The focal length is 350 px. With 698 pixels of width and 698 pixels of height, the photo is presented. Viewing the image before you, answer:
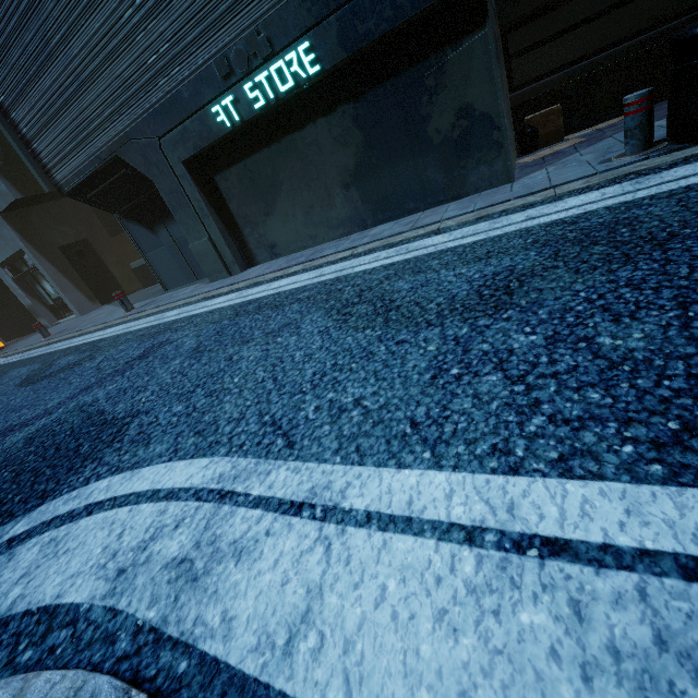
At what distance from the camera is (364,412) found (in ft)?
5.77

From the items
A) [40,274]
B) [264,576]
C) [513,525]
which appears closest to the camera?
[513,525]

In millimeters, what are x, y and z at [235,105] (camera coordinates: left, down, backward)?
(1749, -3740, -5355)

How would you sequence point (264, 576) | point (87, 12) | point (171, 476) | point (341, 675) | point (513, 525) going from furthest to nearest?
point (87, 12) → point (171, 476) → point (264, 576) → point (513, 525) → point (341, 675)

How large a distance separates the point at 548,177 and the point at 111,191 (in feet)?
28.4

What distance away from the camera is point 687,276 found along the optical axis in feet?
5.61

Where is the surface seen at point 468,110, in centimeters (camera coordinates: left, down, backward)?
(-155, -309, -453)

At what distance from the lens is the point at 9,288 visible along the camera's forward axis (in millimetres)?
14586

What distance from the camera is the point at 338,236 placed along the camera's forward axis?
20.3 feet

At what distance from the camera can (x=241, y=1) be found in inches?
180

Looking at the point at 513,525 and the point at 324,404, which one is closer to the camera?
the point at 513,525

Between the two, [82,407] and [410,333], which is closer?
[410,333]

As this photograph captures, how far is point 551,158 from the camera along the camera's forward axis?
16.9 ft

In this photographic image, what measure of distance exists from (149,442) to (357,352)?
1.54 meters

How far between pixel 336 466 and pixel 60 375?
598 centimetres

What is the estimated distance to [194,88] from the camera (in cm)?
545

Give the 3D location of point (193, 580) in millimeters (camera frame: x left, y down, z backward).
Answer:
(576, 859, -1294)

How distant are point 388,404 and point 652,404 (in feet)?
3.31

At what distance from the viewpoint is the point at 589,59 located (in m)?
6.04

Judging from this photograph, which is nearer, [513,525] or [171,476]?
[513,525]

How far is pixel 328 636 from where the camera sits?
0.98m

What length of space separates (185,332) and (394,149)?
3956mm

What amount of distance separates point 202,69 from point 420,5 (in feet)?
10.8
